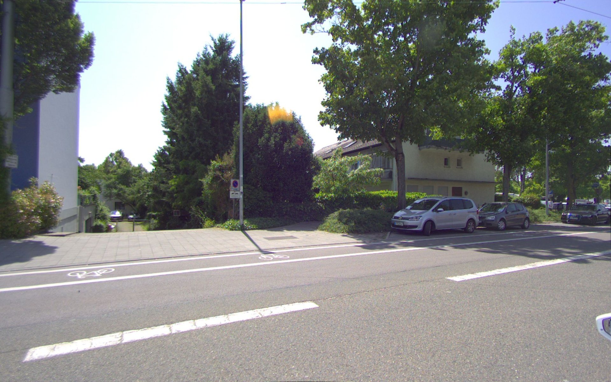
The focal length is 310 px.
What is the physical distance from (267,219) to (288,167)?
3.17 meters

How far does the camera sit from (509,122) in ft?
67.7

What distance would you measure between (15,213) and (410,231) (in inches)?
586

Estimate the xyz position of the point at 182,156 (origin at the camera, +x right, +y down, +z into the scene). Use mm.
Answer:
(-10810, -3014, 26974)

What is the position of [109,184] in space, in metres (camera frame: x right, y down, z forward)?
(-37.02, -1.67, 58.62)

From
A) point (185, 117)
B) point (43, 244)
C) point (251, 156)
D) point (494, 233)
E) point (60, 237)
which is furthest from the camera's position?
point (185, 117)

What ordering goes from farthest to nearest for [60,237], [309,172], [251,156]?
[309,172], [251,156], [60,237]

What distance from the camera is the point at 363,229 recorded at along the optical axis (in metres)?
14.3

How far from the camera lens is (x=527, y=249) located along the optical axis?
906 centimetres

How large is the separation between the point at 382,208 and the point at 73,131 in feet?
72.6

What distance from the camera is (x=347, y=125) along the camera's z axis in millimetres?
17519

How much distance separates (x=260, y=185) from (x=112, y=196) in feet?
183

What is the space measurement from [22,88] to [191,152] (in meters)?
15.6

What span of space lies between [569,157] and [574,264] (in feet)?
88.2

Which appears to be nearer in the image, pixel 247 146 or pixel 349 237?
pixel 349 237

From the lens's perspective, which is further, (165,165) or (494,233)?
(165,165)

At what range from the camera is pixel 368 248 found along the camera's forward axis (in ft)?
30.0

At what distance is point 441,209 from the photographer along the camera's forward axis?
14405mm

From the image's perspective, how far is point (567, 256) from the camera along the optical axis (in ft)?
26.0

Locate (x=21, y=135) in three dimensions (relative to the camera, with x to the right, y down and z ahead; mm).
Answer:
(-11966, -2341, 13108)

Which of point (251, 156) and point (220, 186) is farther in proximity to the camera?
point (220, 186)

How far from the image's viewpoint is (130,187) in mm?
53611

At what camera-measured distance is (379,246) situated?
959cm
